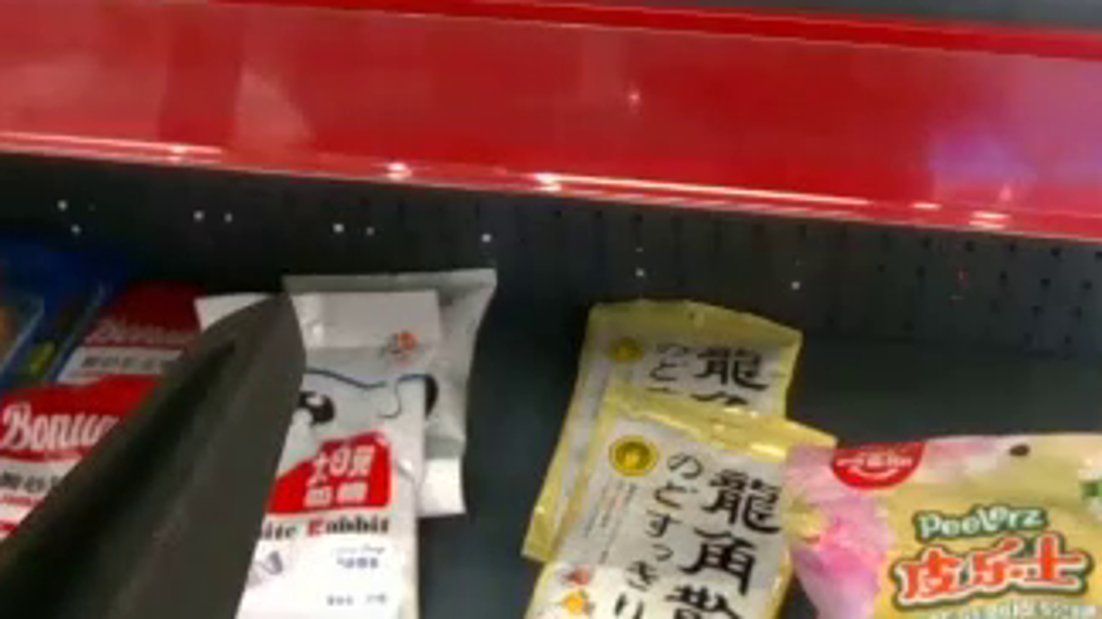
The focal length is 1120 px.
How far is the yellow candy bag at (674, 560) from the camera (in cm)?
59.7
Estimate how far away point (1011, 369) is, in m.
0.71
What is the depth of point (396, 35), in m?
0.22
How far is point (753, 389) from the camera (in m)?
0.67
